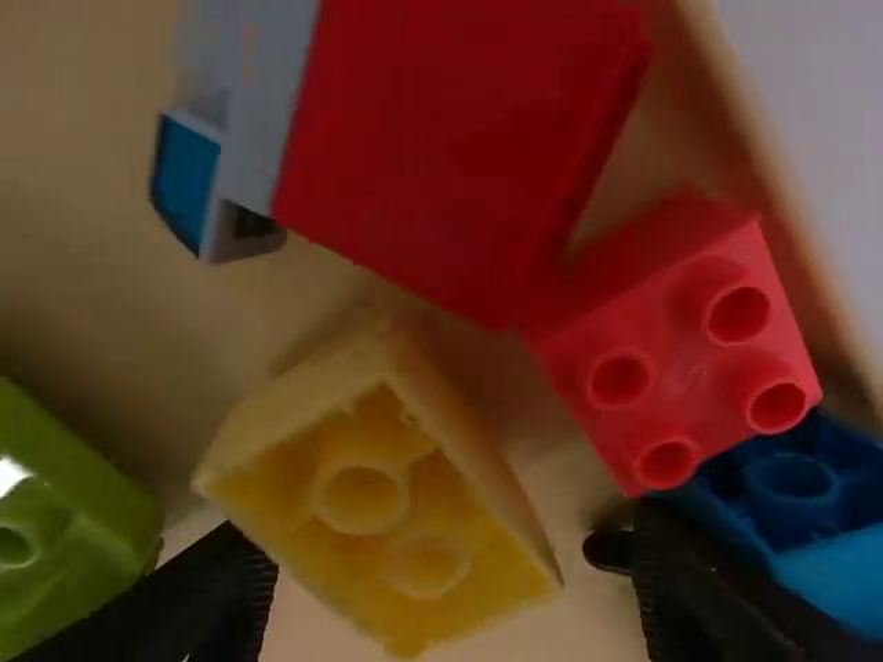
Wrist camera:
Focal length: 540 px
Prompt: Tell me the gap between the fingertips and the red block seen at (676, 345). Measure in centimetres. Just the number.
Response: 5.0

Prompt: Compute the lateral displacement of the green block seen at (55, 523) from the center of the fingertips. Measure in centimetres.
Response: left 6.1

